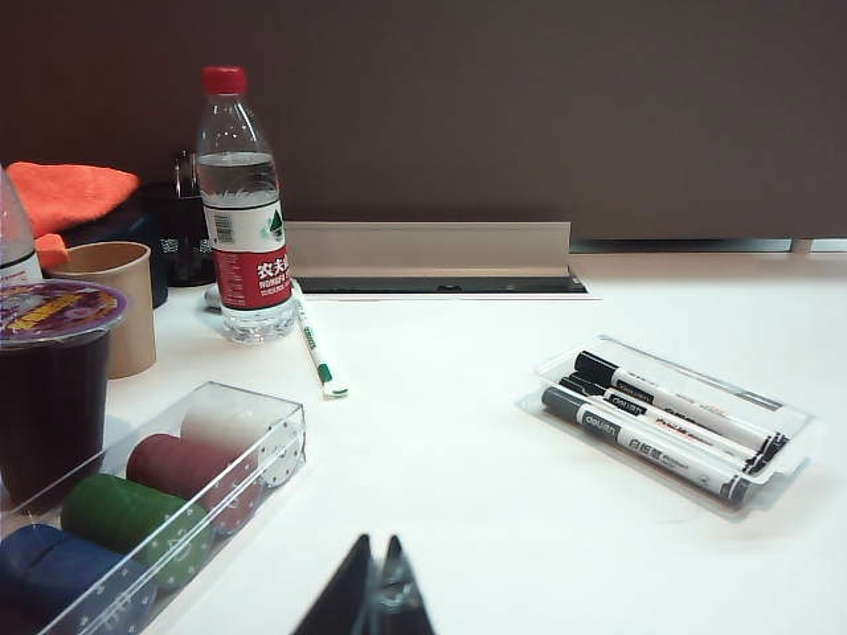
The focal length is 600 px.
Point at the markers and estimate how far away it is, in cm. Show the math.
Pixel: (662, 421)
Edges: (570, 375), (760, 466)
Span in the image = √((760 - 570)² + (466 - 375)²) = 211 px
Physical span ≈ 13.4 cm
Distance = focal length × physical span / span in the image = 600 × 13.4 / 211 = 38.1 cm
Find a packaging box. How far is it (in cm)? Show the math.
Pixel: (793, 426)
Edges: (556, 360), (794, 472)
Span in the image = √((794 - 556)² + (472 - 360)²) = 263 px
Physical span ≈ 16.5 cm
Distance = focal length × physical span / span in the image = 600 × 16.5 / 263 = 37.6 cm
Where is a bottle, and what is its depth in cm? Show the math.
Pixel: (245, 213)
Edges: (217, 66), (266, 339)
Span in the image = √((266 - 217)² + (339 - 66)²) = 277 px
Physical span ≈ 22.4 cm
Distance = focal length × physical span / span in the image = 600 × 22.4 / 277 = 48.5 cm
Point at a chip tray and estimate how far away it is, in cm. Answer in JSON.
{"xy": [160, 508], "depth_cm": 29.2}
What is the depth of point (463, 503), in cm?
34.9
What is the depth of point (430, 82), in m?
0.66
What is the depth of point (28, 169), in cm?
56.1
